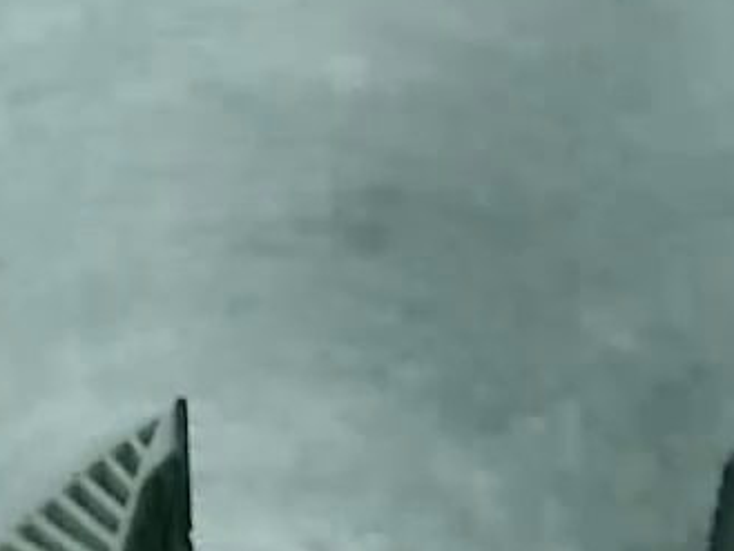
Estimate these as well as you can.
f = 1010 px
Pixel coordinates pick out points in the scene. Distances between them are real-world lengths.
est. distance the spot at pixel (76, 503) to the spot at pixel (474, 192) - 10.7 cm
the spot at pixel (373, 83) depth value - 18.8 cm
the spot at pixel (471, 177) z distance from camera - 19.0 cm
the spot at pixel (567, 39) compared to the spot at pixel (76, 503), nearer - the spot at pixel (76, 503)
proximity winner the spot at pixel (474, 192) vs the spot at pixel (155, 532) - the spot at pixel (155, 532)
